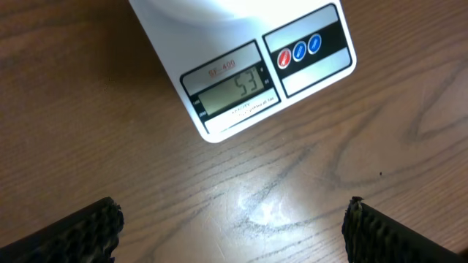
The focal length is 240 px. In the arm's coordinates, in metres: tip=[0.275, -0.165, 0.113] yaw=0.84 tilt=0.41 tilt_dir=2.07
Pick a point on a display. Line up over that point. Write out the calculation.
Display: at (243, 86)
Spot straight below the gripper: (215, 159)
Error right in the picture ≈ 0.021 m
Error up in the picture ≈ 0.063 m
Picture right, in the arm's axes = (cos(yaw), sin(yaw)) = (cos(0.84), sin(0.84)) = (0.667, 0.745)
Picture up, in the arm's axes = (-sin(yaw), cos(yaw)) = (-0.745, 0.667)
Move = error right * picture right + error up * picture up = 0.021 * (0.667, 0.745) + 0.063 * (-0.745, 0.667) = (-0.033, 0.058) m
New position = tip + move = (0.275, -0.165) + (-0.033, 0.058) = (0.242, -0.107) m
Distance to move = sqrt((-0.033)^2 + 0.058^2) = 0.067 m
Already lined up (within 0.02 m)? 0.067 >= 0.02, so no
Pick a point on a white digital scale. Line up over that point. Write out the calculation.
White digital scale: at (252, 53)
Spot straight below the gripper: (215, 159)
Error right in the picture ≈ 0.028 m
Error up in the picture ≈ 0.089 m
Picture right, in the arm's axes = (cos(yaw), sin(yaw)) = (cos(0.84), sin(0.84)) = (0.667, 0.745)
Picture up, in the arm's axes = (-sin(yaw), cos(yaw)) = (-0.745, 0.667)
Move = error right * picture right + error up * picture up = 0.028 * (0.667, 0.745) + 0.089 * (-0.745, 0.667) = (-0.048, 0.080) m
New position = tip + move = (0.275, -0.165) + (-0.048, 0.080) = (0.227, -0.085) m
Distance to move = sqrt((-0.048)^2 + 0.080^2) = 0.093 m
Already lined up (within 0.02 m)? 0.093 >= 0.02, so no
